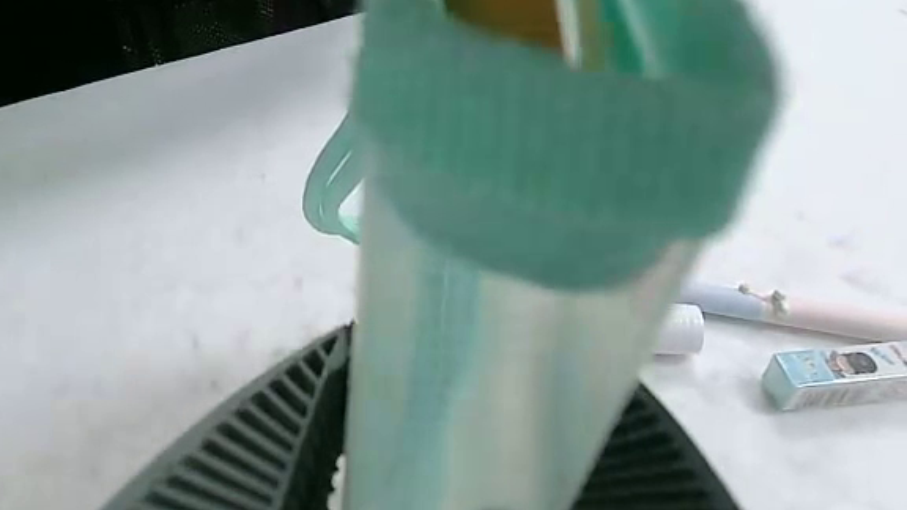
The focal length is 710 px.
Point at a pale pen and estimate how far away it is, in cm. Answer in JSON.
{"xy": [781, 310], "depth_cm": 29.6}
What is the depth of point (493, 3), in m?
0.068
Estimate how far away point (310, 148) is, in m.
0.388
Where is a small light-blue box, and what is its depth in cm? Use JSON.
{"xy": [836, 375], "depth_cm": 26.2}
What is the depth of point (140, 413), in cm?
26.8
